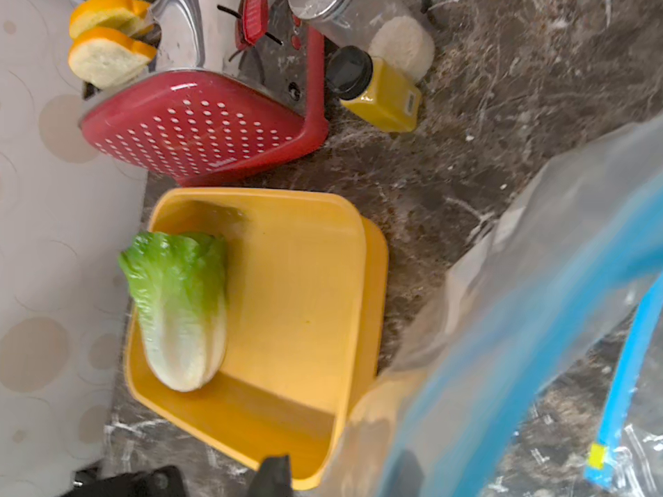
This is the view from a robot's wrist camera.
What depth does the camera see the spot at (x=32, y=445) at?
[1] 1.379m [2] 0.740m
2
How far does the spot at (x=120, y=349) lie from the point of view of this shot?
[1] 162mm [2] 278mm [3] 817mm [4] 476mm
3
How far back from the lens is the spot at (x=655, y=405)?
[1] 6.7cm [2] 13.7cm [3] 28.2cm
3
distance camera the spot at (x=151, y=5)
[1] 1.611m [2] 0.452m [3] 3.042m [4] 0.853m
2
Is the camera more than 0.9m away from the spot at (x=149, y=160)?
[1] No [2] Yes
1
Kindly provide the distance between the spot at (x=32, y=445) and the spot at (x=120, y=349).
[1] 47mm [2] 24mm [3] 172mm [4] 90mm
3
